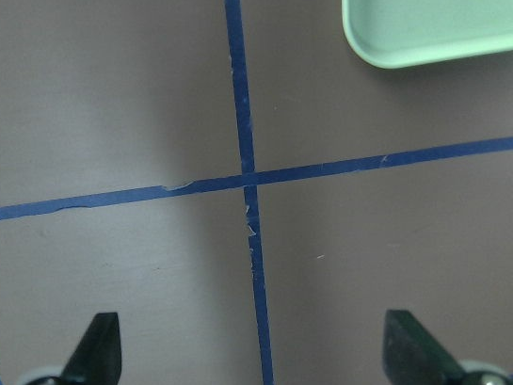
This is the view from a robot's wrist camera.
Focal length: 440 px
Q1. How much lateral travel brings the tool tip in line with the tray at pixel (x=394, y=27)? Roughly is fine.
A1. Best guess: 0.10 m to the right.

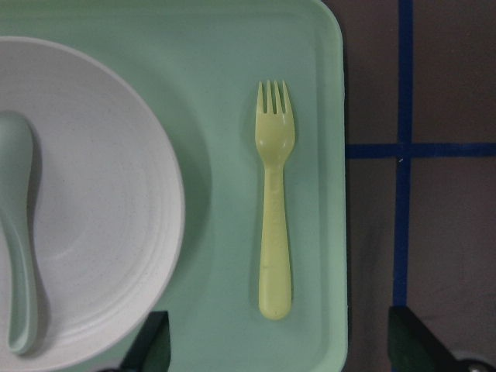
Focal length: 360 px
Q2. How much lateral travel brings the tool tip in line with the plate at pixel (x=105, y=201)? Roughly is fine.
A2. Best guess: 0.10 m to the left.

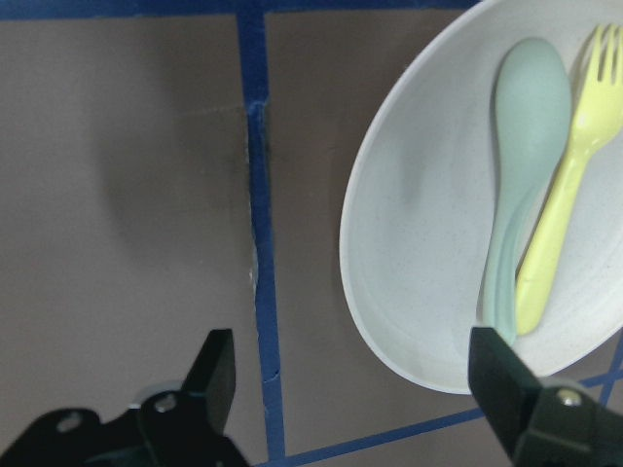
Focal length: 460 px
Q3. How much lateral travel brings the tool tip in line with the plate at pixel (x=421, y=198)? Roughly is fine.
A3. Best guess: 0.03 m to the right.

